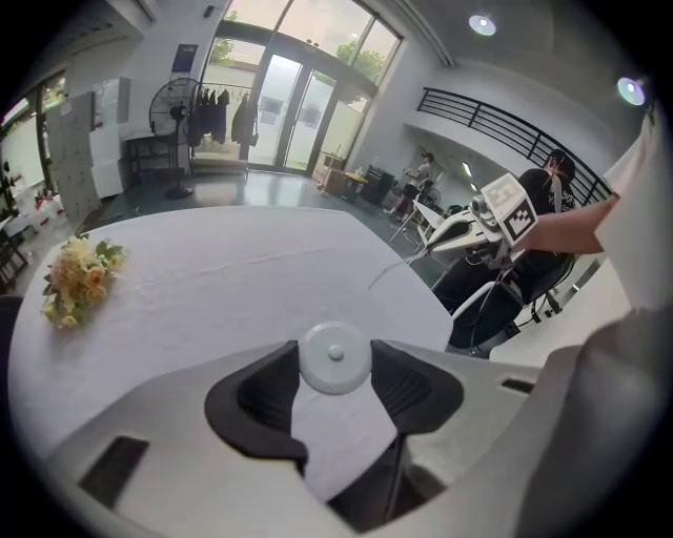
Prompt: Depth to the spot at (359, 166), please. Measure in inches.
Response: I'd say 156.4 inches.

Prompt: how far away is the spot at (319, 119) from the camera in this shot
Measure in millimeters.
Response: I'd estimate 2808 millimeters.

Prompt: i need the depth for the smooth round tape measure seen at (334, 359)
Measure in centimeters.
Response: Looks like 9.3 centimeters.

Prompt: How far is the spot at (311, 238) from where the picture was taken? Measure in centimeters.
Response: 47.5 centimeters.

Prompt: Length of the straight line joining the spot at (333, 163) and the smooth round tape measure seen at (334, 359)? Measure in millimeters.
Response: About 4558 millimeters.

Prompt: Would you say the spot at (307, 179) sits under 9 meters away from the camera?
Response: yes

